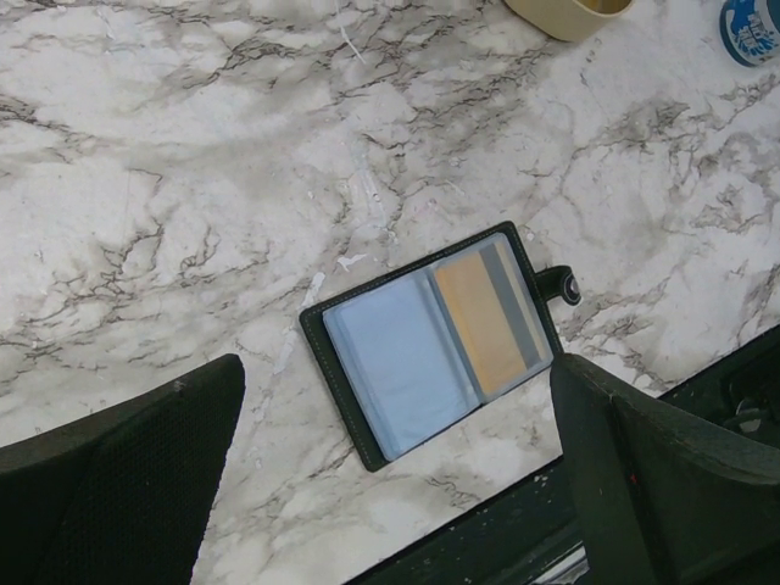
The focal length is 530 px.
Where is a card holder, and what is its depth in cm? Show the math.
Pixel: (438, 335)
Endpoints: (332, 393), (574, 284)
Apparent size = √((574 - 332)² + (393 - 284)²) = 265 px
True size ≈ 16.3 cm
Distance from the camera = focal length × true size / apparent size = 530 × 16.3 / 265 = 32.6 cm
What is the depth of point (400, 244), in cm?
32.9
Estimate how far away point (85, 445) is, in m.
0.082
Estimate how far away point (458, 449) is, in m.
0.338
